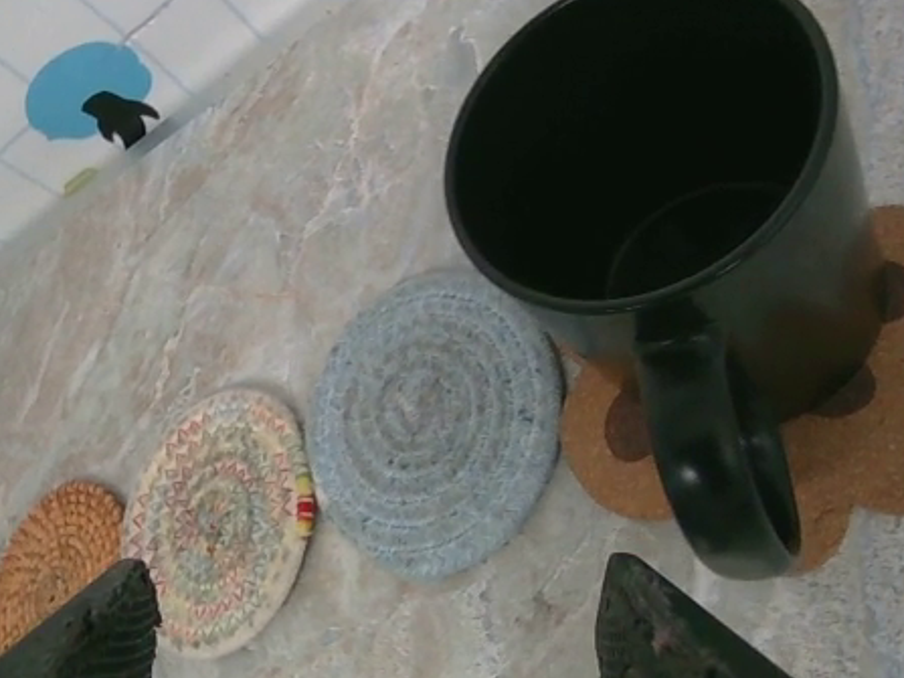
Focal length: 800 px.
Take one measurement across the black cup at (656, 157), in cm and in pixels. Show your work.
True span ≈ 11.8 cm
Edge pixels: (544, 11), (834, 388)
Span in the image = √((834 - 544)² + (388 - 11)²) = 476 px
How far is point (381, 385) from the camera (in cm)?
29.6
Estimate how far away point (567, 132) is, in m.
0.205
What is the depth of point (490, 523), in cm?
25.0
